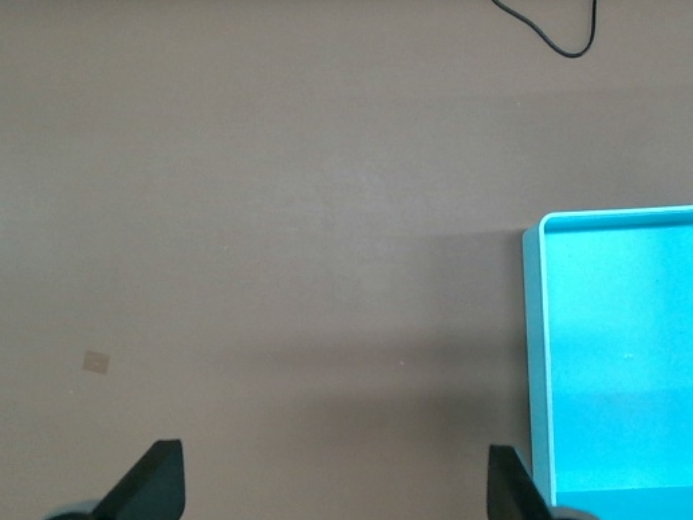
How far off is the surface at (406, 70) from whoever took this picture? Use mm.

582 mm

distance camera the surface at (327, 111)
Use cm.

58.9 cm

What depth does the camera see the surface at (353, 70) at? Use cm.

58.7 cm

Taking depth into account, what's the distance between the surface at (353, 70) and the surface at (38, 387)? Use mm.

517 mm

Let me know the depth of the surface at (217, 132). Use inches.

23.6 in

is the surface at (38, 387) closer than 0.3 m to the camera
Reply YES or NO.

NO

